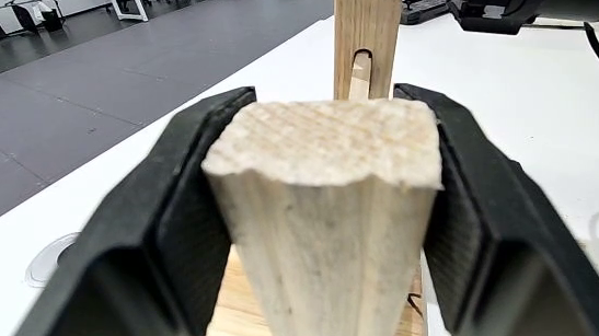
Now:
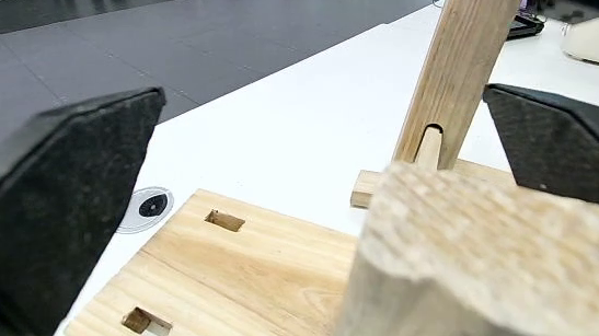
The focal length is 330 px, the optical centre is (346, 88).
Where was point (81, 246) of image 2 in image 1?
on the gripper
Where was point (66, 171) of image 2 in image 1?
on the gripper
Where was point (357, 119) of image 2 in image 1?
hidden
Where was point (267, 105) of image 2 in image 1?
hidden
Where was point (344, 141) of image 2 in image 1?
hidden
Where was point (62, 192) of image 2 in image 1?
on the gripper
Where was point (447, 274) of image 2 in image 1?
on the gripper
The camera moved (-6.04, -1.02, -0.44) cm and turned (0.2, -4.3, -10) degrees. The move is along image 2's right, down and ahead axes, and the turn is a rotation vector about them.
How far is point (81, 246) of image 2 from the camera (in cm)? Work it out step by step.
Match in image 1: it moves with the camera, so can't triangulate
Estimated depth ≈ 7.0 cm
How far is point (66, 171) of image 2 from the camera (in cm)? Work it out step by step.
Match in image 1: it moves with the camera, so can't triangulate
Estimated depth ≈ 6.5 cm
